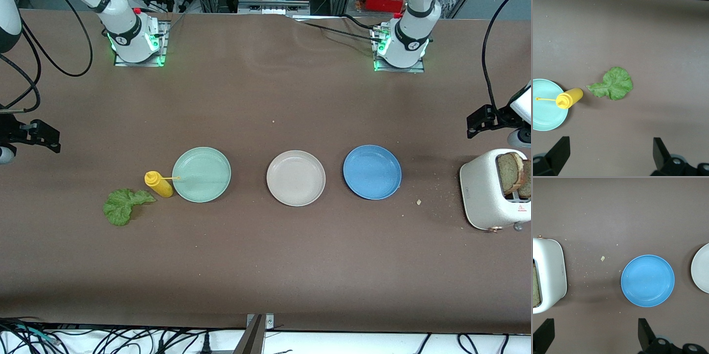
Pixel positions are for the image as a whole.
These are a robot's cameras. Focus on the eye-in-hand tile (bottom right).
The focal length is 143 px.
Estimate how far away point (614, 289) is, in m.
0.560
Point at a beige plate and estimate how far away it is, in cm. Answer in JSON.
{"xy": [708, 268], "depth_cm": 51.9}
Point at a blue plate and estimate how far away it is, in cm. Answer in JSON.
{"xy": [647, 280], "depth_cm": 54.7}
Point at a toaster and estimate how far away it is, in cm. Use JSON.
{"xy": [550, 273], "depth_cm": 41.5}
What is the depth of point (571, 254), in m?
0.548
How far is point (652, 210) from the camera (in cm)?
51.9
